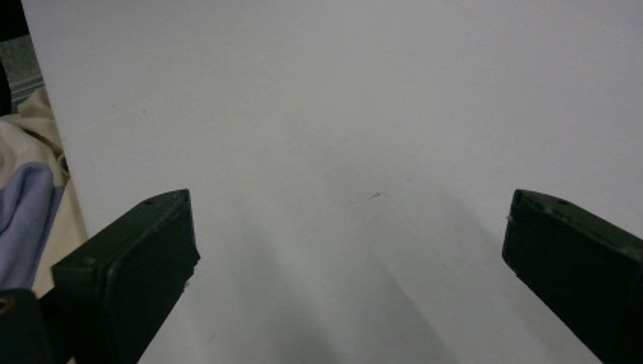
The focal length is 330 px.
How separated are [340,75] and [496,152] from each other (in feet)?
0.320

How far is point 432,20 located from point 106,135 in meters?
0.218

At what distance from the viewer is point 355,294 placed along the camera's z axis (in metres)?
0.130

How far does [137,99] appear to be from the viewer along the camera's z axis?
192 millimetres

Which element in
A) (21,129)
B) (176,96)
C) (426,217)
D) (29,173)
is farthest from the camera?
(21,129)

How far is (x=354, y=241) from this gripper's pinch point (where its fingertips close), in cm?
3.6

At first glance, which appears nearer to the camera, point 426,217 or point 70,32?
point 426,217

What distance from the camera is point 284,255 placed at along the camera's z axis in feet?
0.457

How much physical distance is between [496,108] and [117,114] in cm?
21.3

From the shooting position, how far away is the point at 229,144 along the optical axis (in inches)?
6.76

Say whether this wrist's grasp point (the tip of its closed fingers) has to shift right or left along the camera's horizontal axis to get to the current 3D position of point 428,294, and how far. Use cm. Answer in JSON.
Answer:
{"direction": "right", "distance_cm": 3.4}

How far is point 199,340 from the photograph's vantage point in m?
0.122

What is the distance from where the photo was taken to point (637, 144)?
16.7 centimetres

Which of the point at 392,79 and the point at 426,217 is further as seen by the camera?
the point at 392,79

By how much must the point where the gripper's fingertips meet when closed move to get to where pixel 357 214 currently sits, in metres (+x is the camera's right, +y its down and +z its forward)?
(0.007, 0.008, 0.037)

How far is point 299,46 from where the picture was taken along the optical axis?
0.705 ft

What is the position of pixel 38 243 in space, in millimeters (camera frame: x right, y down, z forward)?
(-183, 40, 212)

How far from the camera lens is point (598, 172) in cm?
15.9

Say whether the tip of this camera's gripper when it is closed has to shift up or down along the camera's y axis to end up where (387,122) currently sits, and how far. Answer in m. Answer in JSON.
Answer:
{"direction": "up", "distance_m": 0.039}

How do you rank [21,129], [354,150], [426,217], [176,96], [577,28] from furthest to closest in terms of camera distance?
[21,129] → [577,28] → [176,96] → [354,150] → [426,217]

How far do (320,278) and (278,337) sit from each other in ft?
0.089

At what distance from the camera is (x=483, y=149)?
16.7 cm

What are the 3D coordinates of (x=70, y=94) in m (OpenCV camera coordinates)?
(-0.149, -0.052, 0.195)

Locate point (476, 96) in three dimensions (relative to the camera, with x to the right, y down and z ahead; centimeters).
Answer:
(8.9, -4.9, 18.7)

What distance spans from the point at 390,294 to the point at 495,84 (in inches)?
5.54

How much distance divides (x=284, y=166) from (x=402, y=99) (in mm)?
79
